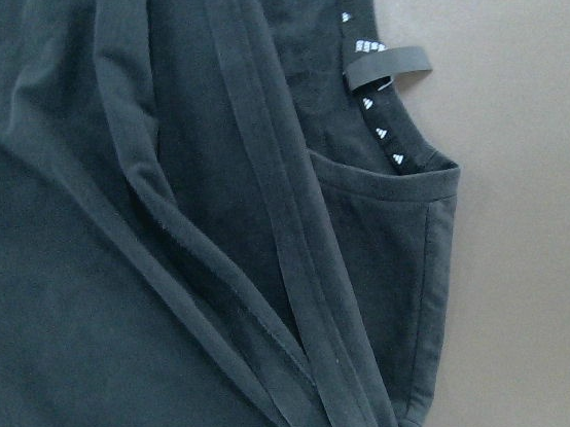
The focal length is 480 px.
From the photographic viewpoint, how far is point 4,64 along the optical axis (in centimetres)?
32.4

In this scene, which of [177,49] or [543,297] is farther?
[177,49]

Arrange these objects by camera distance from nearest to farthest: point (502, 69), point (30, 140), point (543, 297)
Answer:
point (543, 297) → point (502, 69) → point (30, 140)

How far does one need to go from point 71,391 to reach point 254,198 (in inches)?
6.23

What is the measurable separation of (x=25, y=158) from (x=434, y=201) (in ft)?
0.83

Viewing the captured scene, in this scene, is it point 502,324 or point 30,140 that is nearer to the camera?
point 502,324

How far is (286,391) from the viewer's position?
254mm

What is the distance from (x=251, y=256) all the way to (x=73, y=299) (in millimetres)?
113

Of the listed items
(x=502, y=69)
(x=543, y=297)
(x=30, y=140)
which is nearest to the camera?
(x=543, y=297)

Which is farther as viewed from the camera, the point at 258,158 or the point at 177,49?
the point at 177,49

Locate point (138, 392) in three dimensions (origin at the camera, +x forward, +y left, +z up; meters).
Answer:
(0.275, 0.085, -0.104)

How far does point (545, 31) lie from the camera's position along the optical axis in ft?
0.93

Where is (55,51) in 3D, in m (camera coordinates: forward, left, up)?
(0.319, 0.153, 0.108)

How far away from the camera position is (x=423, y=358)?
0.861 ft

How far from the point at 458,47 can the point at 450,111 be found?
1.59 inches

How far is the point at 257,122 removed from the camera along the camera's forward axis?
287 mm

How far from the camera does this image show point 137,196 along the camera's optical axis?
11.11 inches

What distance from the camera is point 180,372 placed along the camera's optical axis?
274 mm

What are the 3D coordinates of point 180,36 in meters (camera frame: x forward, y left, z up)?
(0.309, 0.067, 0.114)

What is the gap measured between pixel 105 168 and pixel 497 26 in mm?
253

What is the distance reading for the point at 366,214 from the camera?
0.897 ft

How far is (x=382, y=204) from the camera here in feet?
0.89

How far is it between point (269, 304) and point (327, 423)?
2.76 inches
